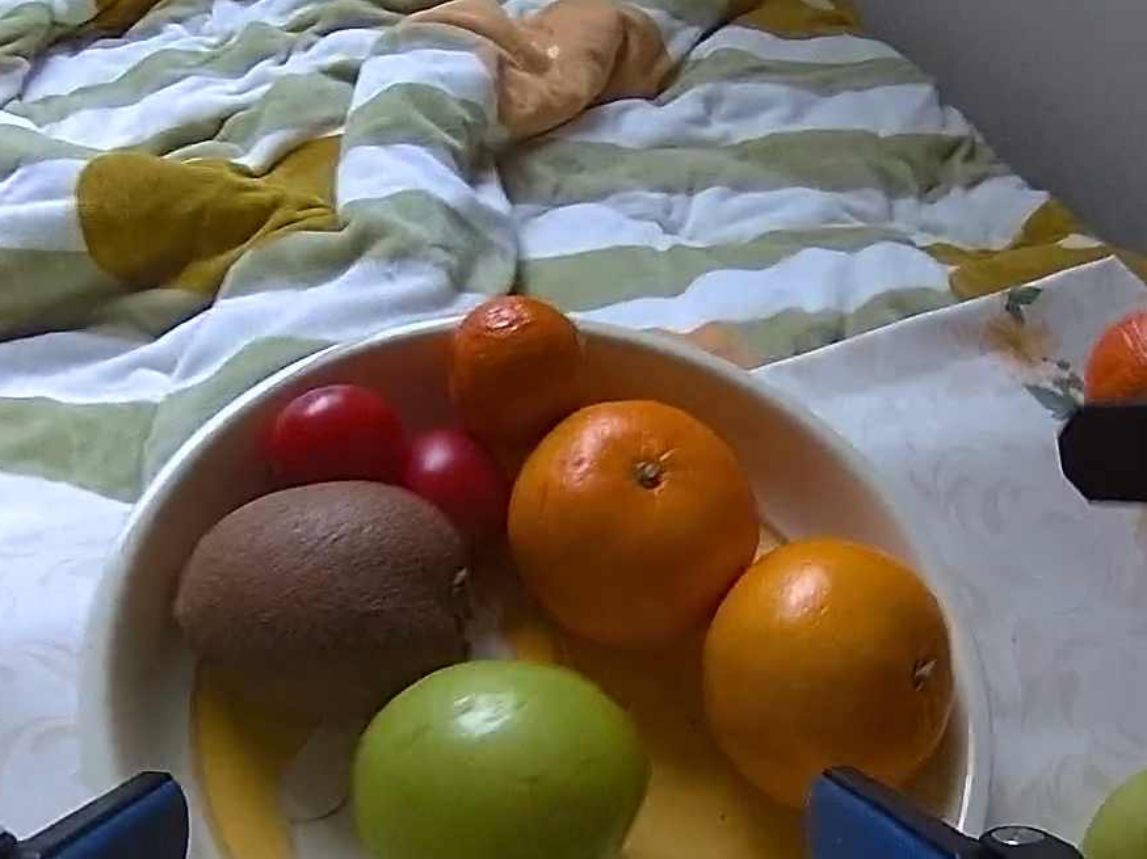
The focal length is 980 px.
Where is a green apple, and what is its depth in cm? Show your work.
Position in the image: (499, 780)
Endpoints: (356, 748), (622, 840)
Apparent size = sqrt((622 - 356)**2 + (840 - 748)**2) = 281 px
Actual size ~ 5.0 cm
Depth = focal length * actual size / apparent size = 980 * 5.0 / 281 = 17.4 cm
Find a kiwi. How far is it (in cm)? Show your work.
Position in the image: (316, 597)
Endpoints: (174, 601), (466, 594)
Apparent size = sqrt((466 - 174)**2 + (601 - 594)**2) = 292 px
Actual size ~ 6.2 cm
Depth = focal length * actual size / apparent size = 980 * 6.2 / 292 = 20.8 cm
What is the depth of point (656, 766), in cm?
21.8
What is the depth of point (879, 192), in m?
0.69
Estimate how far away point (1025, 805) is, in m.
0.22
